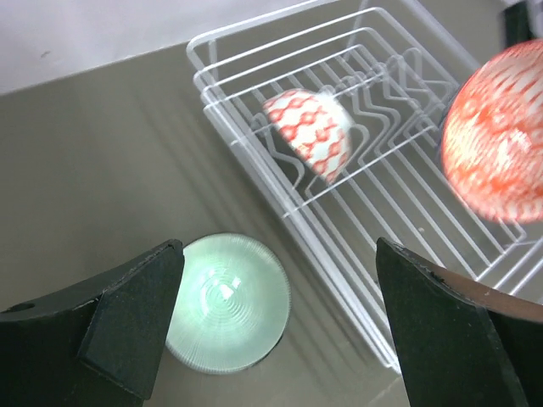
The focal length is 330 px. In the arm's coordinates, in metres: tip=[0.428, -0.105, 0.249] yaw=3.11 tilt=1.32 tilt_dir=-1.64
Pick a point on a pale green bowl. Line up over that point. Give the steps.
Pale green bowl: pixel (232, 305)
Spot straight below the gripper: (249, 305)
Gap right in the picture ≈ -0.014 m
Gap up in the picture ≈ 0.000 m
Picture right, in the arm's axes = (cos(yaw), sin(yaw)) = (cos(3.11), sin(3.11)) = (-1.000, 0.032)
Picture up, in the arm's axes = (-sin(yaw), cos(yaw)) = (-0.032, -1.000)
Move = gap right × picture right + gap up × picture up = -0.014 × (-1.000, 0.032) + 0.000 × (-0.032, -1.000) = (0.014, 0.000) m
New position = tip + move = (0.428, -0.105) + (0.014, 0.000) = (0.442, -0.105) m
Length of the move = √(0.014² + 0.000²) = 0.014 m
Lined up already (within 0.02 m)? 0.014 < 0.02, so yes
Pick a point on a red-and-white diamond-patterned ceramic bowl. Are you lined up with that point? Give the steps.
Red-and-white diamond-patterned ceramic bowl: pixel (314, 123)
Spot straight below the gripper: (249, 305)
Gap right in the picture ≈ 0.049 m
Gap up in the picture ≈ 0.157 m
Picture right, in the arm's axes = (cos(yaw), sin(yaw)) = (cos(3.11), sin(3.11)) = (-1.000, 0.032)
Picture up, in the arm's axes = (-sin(yaw), cos(yaw)) = (-0.032, -1.000)
Move = gap right × picture right + gap up × picture up = 0.049 × (-1.000, 0.032) + 0.157 × (-0.032, -1.000) = (-0.054, -0.155) m
New position = tip + move = (0.428, -0.105) + (-0.054, -0.155) = (0.374, -0.260) m
Length of the move = √((-0.054)² + (-0.155)²) = 0.164 m
Lined up (within 0.02 m)? 0.164 ≥ 0.02, so no
